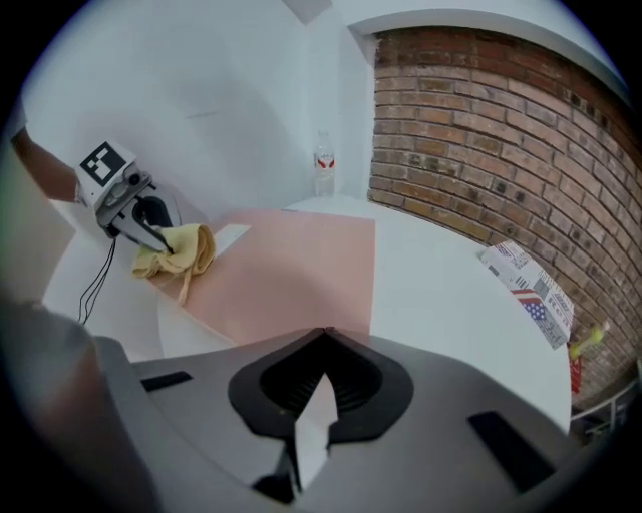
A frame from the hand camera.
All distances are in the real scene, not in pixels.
direct distance the point at x=406, y=293–the point at x=321, y=293 = 0.139m
line length the point at x=428, y=187 to the point at x=354, y=174 = 0.297m
the point at x=356, y=126 observed depth = 0.460m
